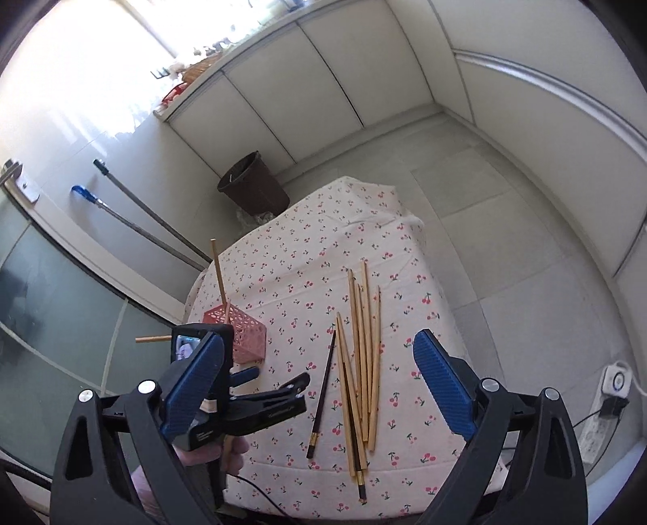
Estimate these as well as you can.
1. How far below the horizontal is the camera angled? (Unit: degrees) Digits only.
43
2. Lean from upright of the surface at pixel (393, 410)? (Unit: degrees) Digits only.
90
